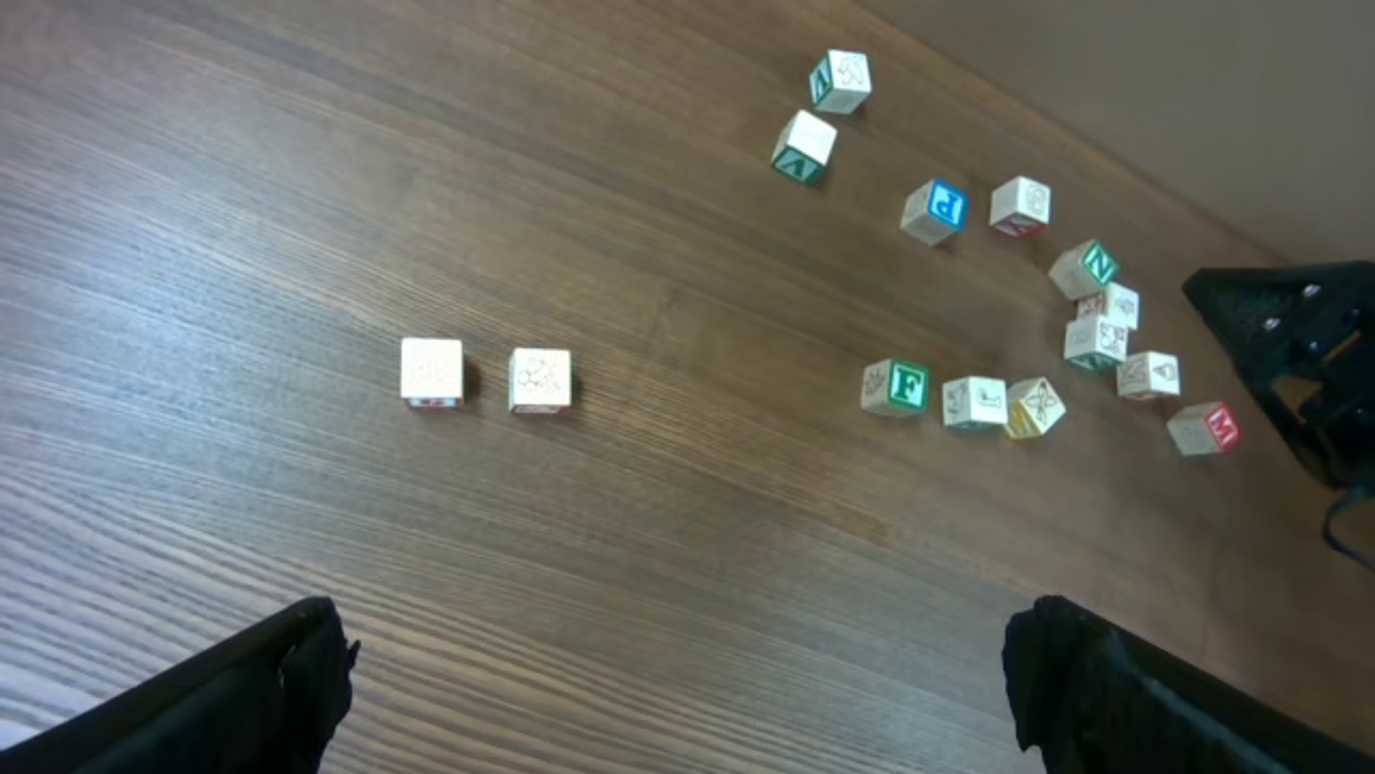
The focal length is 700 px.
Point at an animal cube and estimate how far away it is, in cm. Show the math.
Position in the image: (804, 147)
Edges: (790, 178), (820, 118)
Span in pixels = √((820 - 790)² + (178 - 118)²) = 67 px
Physical span ≈ 4.2 cm
Distance = focal length · physical span / span in pixels = 700 · 4.2 / 67 = 43.9 cm
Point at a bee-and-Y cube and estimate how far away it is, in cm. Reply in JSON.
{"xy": [1148, 375], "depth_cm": 52.1}
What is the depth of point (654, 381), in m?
0.422
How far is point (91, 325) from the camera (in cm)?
33.4
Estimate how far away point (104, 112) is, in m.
0.354
